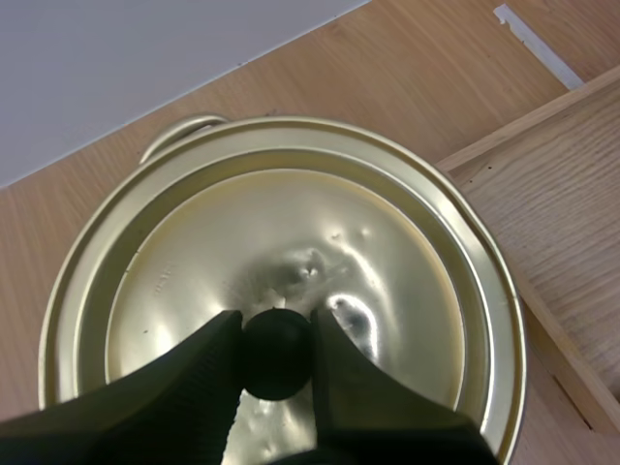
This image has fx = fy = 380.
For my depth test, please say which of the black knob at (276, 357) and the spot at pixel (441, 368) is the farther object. the spot at pixel (441, 368)
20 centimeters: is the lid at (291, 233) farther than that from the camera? no
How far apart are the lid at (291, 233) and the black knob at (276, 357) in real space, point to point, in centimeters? around 4.9 centimeters
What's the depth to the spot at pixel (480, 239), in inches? around 5.5 inches
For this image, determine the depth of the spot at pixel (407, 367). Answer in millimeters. around 139 millimeters
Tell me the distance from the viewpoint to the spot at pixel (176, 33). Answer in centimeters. around 23.5 centimeters
